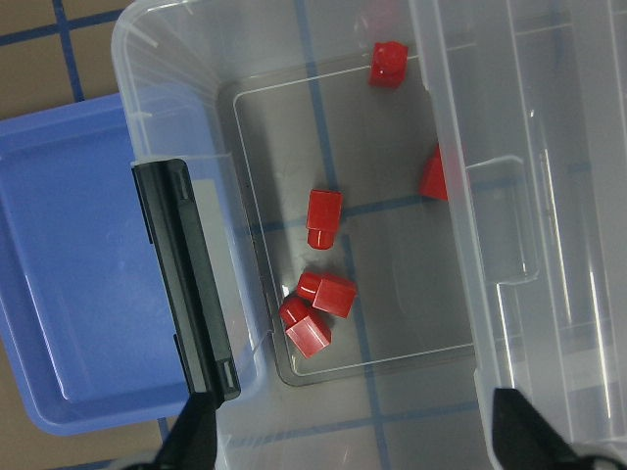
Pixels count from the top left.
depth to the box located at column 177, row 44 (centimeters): 33.1
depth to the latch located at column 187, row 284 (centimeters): 30.6
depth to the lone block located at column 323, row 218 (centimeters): 43.0
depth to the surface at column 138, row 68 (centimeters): 29.8
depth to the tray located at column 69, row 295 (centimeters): 48.7
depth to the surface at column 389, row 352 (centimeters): 48.8
